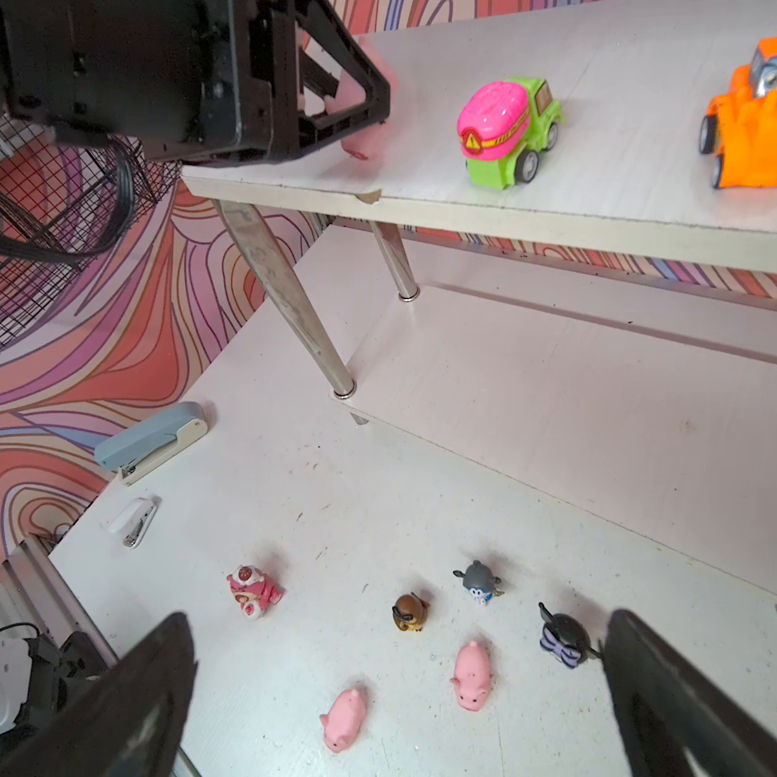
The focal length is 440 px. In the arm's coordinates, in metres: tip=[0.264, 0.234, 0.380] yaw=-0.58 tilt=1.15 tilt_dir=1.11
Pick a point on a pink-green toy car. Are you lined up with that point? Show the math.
Pink-green toy car: pixel (509, 132)
Spot straight below the gripper: (507, 730)
Error right in the image: about 0.051 m
Error up in the image: about 0.173 m
Image right, in the arm's axes = (cos(yaw), sin(yaw)) = (cos(-0.58), sin(-0.58)) = (0.836, -0.548)
Image up, in the arm's axes = (-sin(yaw), cos(yaw)) = (0.548, 0.836)
Move = error right * image right + error up * image up = 0.051 * (0.836, -0.548) + 0.173 * (0.548, 0.836) = (0.137, 0.117) m
New position = tip + move = (0.264, 0.234) + (0.137, 0.117) = (0.401, 0.351) m
Length of the move = sqrt(0.137^2 + 0.117^2) = 0.180 m
Lined up (within 0.02 m)? 0.180 >= 0.02, so no
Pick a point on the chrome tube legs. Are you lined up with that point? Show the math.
Chrome tube legs: pixel (286, 304)
Spot straight below the gripper: (507, 730)
Error right in the image: about -0.154 m
Error up in the image: about 0.307 m
Image right, in the arm's axes = (cos(yaw), sin(yaw)) = (cos(-0.58), sin(-0.58)) = (0.836, -0.548)
Image up, in the arm's axes = (-sin(yaw), cos(yaw)) = (0.548, 0.836)
Move = error right * image right + error up * image up = -0.154 * (0.836, -0.548) + 0.307 * (0.548, 0.836) = (0.039, 0.341) m
New position = tip + move = (0.264, 0.234) + (0.039, 0.341) = (0.303, 0.575) m
Length of the move = sqrt(0.039^2 + 0.341^2) = 0.343 m
Lined up (within 0.02 m)? 0.343 >= 0.02, so no
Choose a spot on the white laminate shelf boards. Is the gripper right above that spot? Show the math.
White laminate shelf boards: pixel (636, 81)
Spot straight below the gripper: (507, 730)
Error right in the image: about 0.125 m
Error up in the image: about 0.241 m
Image right, in the arm's axes = (cos(yaw), sin(yaw)) = (cos(-0.58), sin(-0.58)) = (0.836, -0.548)
Image up, in the arm's axes = (-sin(yaw), cos(yaw)) = (0.548, 0.836)
Move = error right * image right + error up * image up = 0.125 * (0.836, -0.548) + 0.241 * (0.548, 0.836) = (0.237, 0.133) m
New position = tip + move = (0.264, 0.234) + (0.237, 0.133) = (0.501, 0.367) m
Length of the move = sqrt(0.237^2 + 0.133^2) = 0.272 m
Lined up (within 0.02 m)? 0.272 >= 0.02, so no
